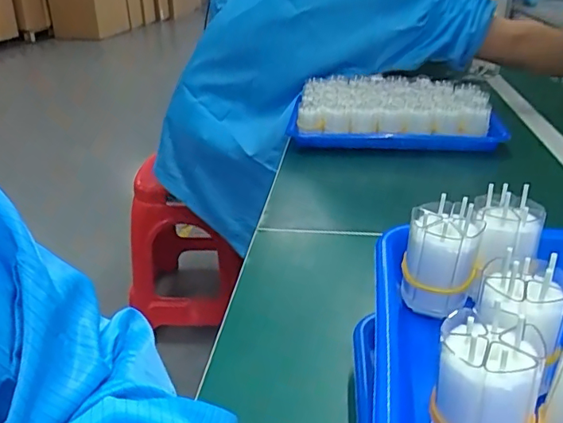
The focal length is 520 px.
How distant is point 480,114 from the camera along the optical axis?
0.80 m

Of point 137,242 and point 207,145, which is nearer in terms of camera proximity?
point 207,145

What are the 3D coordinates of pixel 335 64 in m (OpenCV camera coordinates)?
(0.111, -0.305, 1.079)

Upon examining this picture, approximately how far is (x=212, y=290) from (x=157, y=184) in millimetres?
566

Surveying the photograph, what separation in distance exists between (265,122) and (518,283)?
3.003 feet

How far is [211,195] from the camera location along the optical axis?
3.840ft

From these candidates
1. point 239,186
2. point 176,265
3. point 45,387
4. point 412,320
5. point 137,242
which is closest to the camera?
point 45,387

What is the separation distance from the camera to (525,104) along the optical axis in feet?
3.72

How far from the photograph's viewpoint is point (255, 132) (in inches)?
45.45

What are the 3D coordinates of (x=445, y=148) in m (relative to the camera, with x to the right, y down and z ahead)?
(0.250, -0.096, 0.793)

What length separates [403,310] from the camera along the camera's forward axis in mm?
328

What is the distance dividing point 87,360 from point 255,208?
83.7 centimetres

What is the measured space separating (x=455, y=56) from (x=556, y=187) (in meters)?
0.39

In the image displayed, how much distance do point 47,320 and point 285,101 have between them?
854mm

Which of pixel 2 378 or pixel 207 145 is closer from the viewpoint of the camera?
pixel 2 378

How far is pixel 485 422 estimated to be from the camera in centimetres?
20.5

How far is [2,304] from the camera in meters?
0.24

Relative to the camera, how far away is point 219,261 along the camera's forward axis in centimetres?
176.6

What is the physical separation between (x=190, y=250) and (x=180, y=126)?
27.85 inches

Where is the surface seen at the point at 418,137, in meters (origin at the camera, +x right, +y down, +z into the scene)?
(0.201, -0.108, 0.763)

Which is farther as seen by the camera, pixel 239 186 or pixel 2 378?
pixel 239 186

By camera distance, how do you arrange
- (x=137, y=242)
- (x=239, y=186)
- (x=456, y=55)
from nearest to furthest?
1. (x=456, y=55)
2. (x=239, y=186)
3. (x=137, y=242)

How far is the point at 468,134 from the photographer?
0.78 meters
